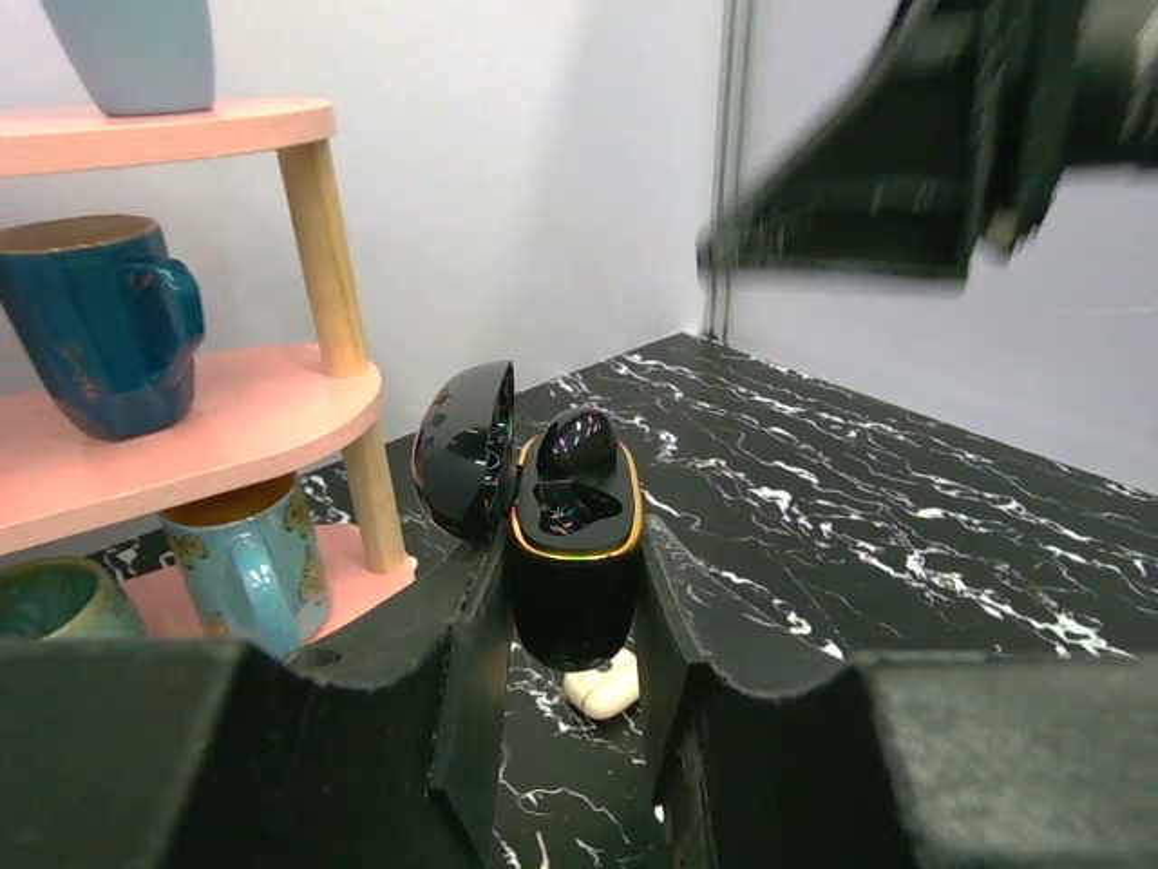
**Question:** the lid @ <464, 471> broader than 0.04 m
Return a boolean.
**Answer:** false

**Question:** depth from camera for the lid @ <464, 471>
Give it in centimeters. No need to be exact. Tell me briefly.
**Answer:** Seen from the camera, the lid @ <464, 471> lies at a depth of 11 cm.

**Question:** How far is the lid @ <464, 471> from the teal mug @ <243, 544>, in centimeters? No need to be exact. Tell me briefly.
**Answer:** The 3D distance between the lid @ <464, 471> and the teal mug @ <243, 544> comes to 36 cm.

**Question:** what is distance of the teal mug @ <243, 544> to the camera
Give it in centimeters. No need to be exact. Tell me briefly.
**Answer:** From the lens, the teal mug @ <243, 544> is about 41 cm away.

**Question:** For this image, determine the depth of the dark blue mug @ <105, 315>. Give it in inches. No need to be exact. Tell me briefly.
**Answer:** From the lens, the dark blue mug @ <105, 315> is about 14 in away.

